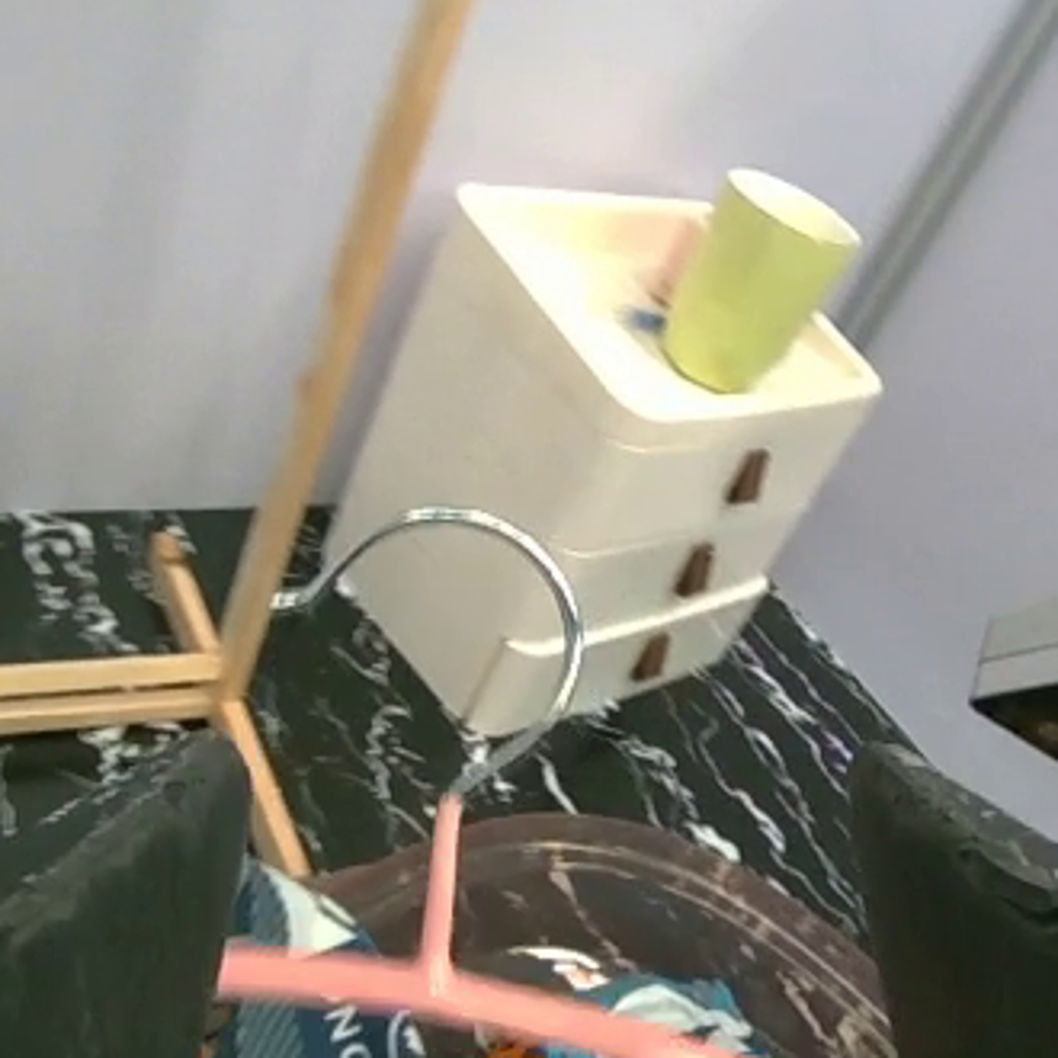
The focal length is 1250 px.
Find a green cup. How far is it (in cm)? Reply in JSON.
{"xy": [774, 251], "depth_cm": 69.2}
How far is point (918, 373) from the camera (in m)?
1.049
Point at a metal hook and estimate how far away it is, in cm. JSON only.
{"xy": [476, 520], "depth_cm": 75.4}
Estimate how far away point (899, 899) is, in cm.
13.2
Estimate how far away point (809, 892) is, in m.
0.822
